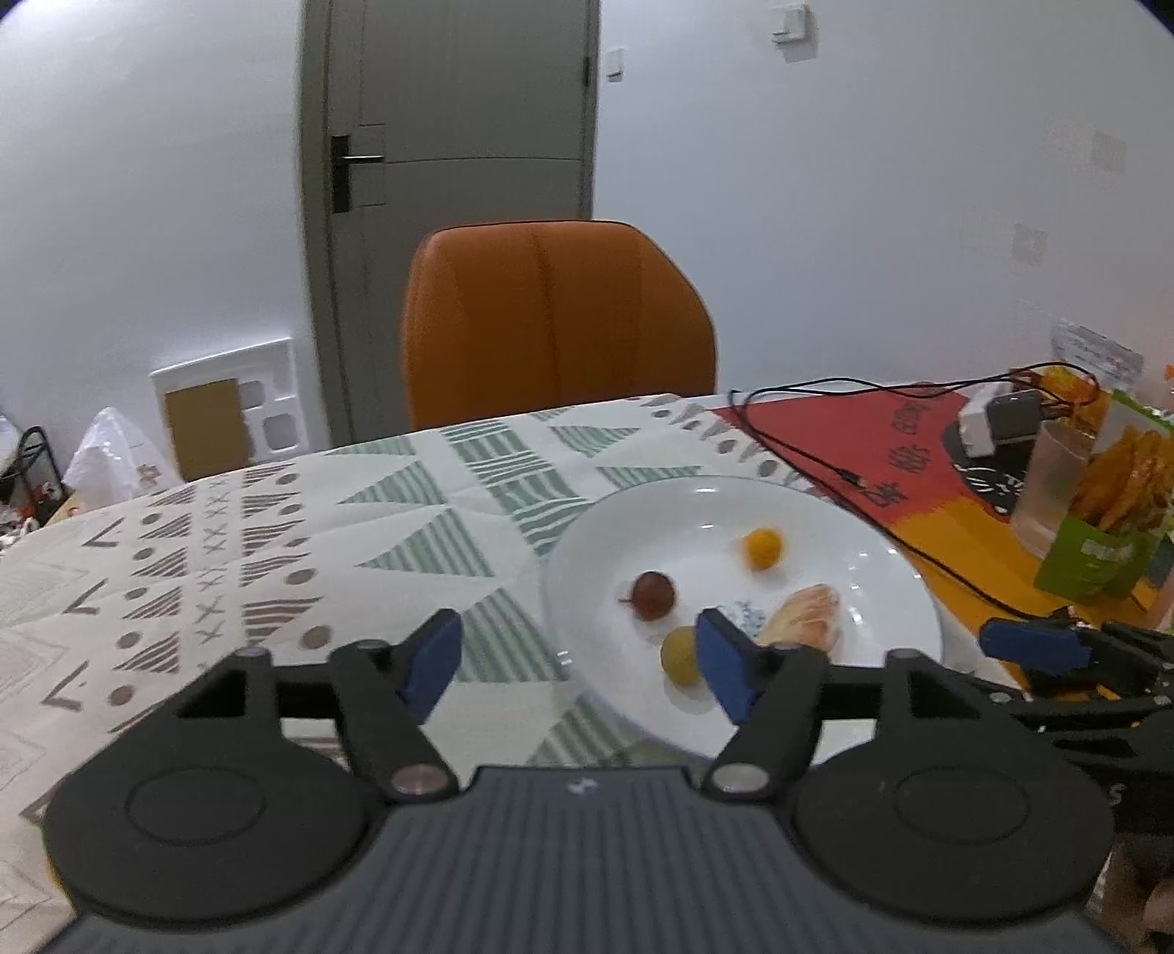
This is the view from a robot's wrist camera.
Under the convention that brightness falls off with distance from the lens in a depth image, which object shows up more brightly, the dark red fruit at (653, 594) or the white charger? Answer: The dark red fruit
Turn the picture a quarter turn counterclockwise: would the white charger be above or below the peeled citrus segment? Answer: Above
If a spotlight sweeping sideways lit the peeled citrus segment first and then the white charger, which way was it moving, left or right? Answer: Right
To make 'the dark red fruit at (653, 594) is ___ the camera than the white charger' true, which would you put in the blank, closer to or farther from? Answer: Closer to
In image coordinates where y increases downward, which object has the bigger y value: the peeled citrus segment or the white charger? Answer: The peeled citrus segment
